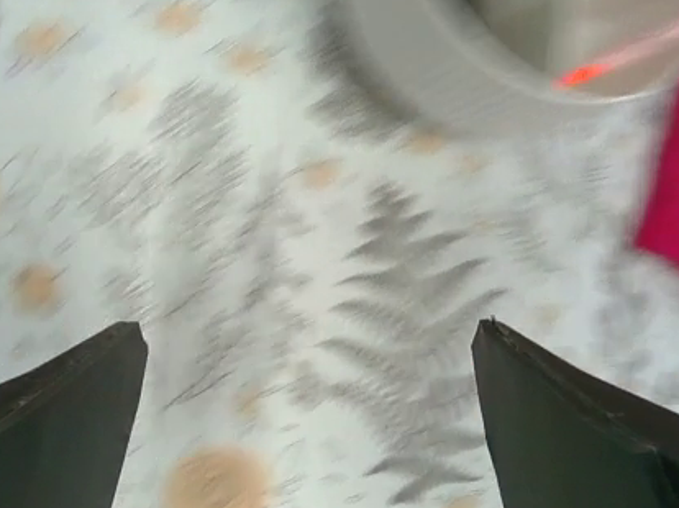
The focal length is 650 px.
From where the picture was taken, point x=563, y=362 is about 11.7 centimeters away.
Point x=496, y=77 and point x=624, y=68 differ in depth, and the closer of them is point x=496, y=77.
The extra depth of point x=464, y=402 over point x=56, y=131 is 6.0 centimeters.
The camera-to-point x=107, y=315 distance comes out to 27.0 centimeters.
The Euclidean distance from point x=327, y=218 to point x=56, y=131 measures 12.5 centimeters.
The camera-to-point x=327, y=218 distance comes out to 30.5 centimeters.
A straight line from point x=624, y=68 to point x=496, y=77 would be 7.5 centimeters long.
